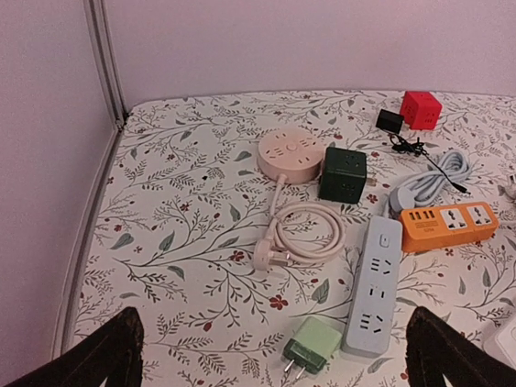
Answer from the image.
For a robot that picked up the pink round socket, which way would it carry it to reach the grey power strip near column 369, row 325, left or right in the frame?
right
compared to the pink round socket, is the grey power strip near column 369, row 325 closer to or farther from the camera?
closer
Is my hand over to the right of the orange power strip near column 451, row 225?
no
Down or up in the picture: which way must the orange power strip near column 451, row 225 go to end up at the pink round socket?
up
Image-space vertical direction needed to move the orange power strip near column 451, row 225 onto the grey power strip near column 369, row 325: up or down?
down
